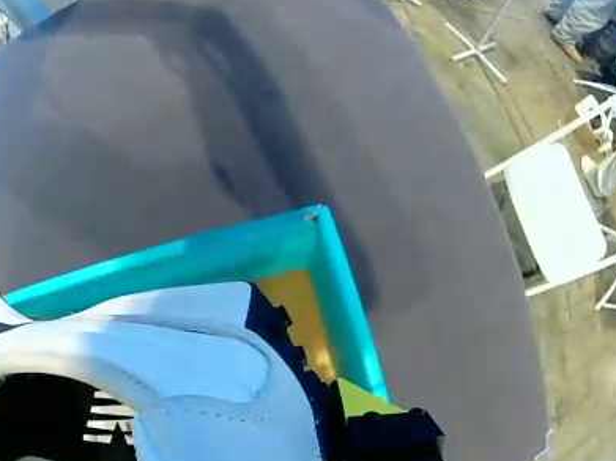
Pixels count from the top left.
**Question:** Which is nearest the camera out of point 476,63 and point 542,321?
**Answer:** Point 542,321.

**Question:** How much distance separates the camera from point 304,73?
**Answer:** 389 mm.

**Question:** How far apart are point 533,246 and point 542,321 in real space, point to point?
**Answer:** 647 mm.

